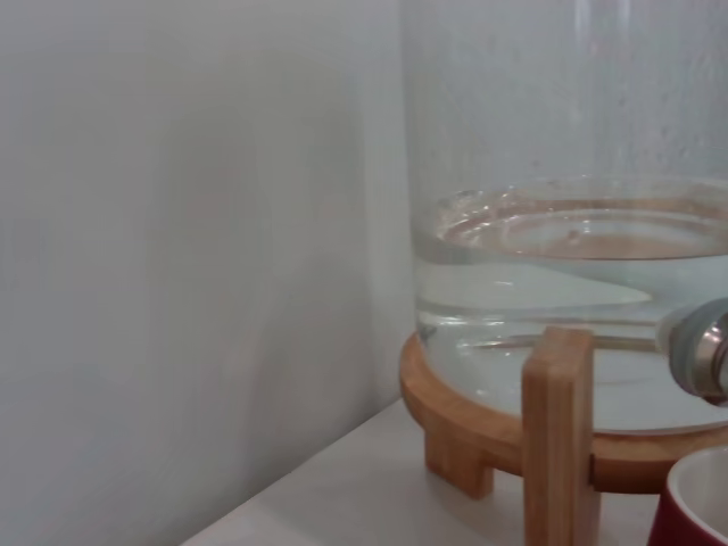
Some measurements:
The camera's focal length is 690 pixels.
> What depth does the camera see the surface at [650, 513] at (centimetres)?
34.2
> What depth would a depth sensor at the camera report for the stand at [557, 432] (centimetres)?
19.2
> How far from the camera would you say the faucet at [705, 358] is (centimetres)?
20.5
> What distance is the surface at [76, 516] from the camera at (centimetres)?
31.4
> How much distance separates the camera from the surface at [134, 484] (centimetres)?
33.3
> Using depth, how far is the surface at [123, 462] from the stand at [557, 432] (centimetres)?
21.7
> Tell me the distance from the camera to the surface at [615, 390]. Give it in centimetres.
23.0
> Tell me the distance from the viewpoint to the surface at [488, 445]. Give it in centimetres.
23.1
